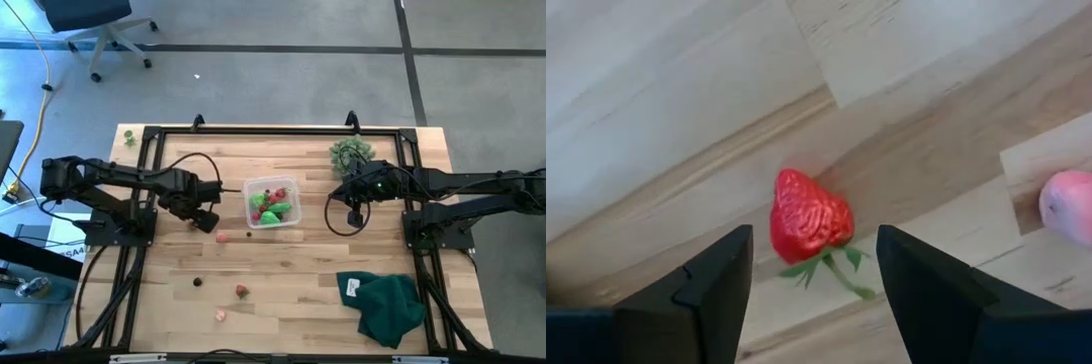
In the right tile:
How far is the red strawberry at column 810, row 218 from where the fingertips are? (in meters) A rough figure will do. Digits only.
0.01
